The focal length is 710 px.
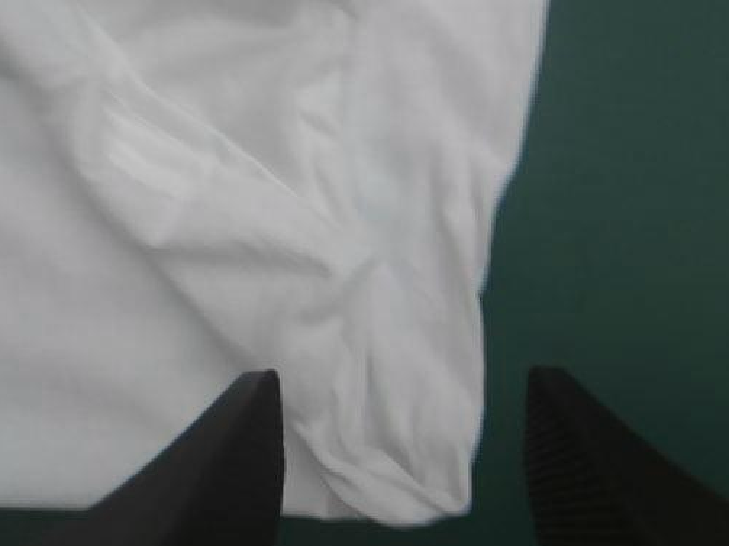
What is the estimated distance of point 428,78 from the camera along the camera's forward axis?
25.5cm

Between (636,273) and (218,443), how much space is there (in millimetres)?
208

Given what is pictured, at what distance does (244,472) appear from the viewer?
99 millimetres

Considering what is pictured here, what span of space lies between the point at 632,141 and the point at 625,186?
0.65 inches

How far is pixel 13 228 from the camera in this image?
268 millimetres

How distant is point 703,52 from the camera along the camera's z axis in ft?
0.821

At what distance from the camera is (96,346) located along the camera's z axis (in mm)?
273

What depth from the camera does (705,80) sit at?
0.252 m

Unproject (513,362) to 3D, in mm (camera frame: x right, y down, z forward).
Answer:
(56, 34, 270)

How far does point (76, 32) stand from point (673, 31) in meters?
0.211

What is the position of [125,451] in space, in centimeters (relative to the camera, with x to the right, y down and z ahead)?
(-9.0, 6.7, 27.9)

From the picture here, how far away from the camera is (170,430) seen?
0.908 ft

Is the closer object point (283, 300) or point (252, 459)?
point (252, 459)

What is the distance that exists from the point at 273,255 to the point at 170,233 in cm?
3.8

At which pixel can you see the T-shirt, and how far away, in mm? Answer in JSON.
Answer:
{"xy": [189, 238], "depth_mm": 263}

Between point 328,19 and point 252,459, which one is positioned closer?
point 252,459

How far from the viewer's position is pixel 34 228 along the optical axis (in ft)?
0.878

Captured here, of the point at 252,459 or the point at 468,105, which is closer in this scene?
the point at 252,459
